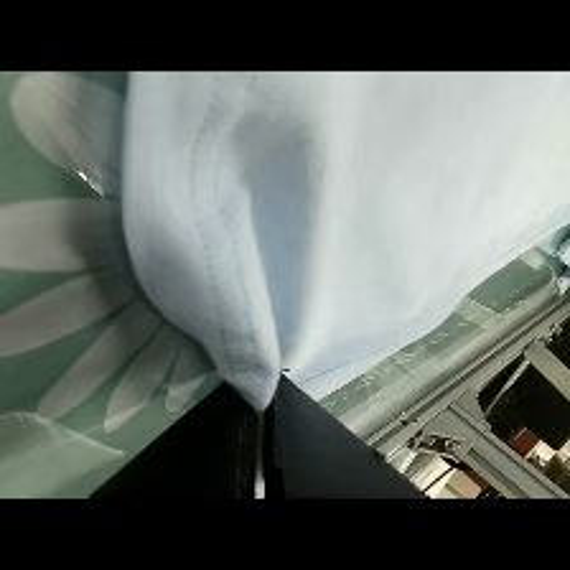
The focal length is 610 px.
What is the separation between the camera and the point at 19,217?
9.6cm
